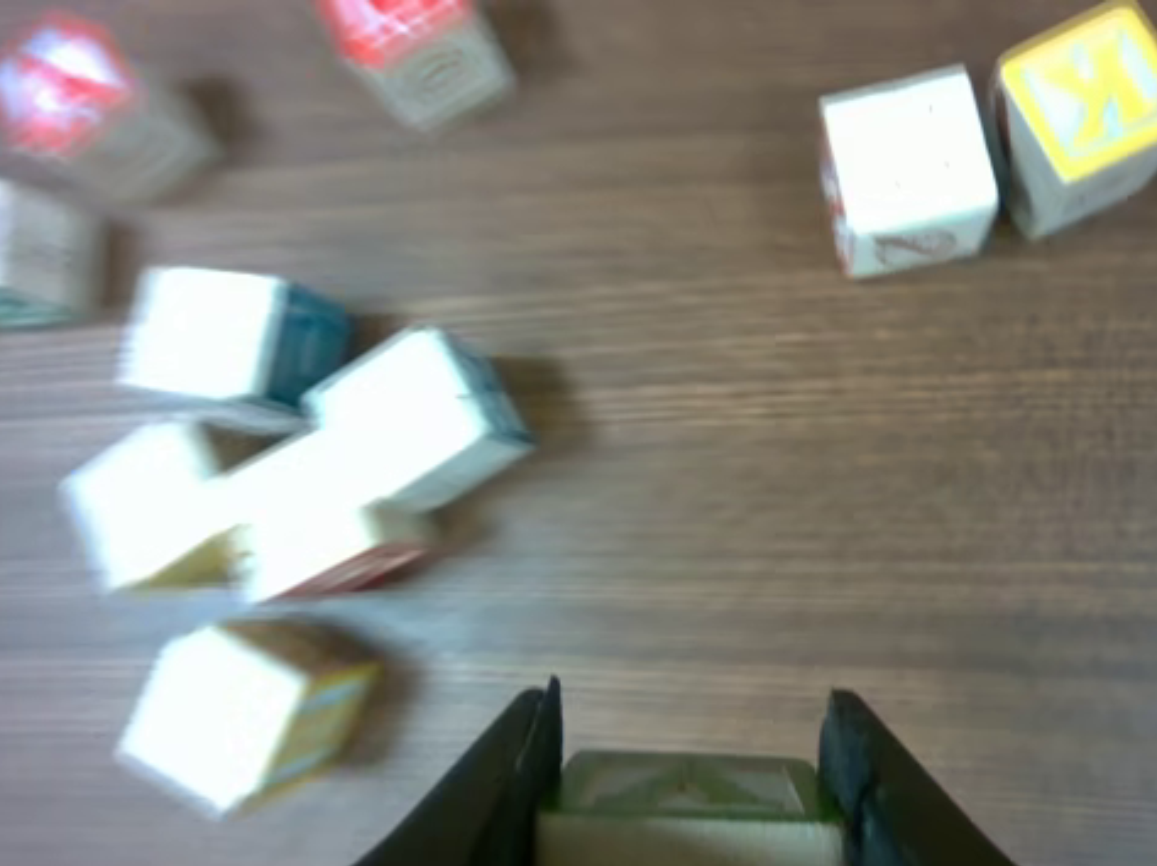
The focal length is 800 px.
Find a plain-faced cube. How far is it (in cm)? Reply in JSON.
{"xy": [911, 172], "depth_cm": 16.9}
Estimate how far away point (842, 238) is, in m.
0.184
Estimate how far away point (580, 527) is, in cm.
19.9
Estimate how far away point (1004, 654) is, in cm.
17.9
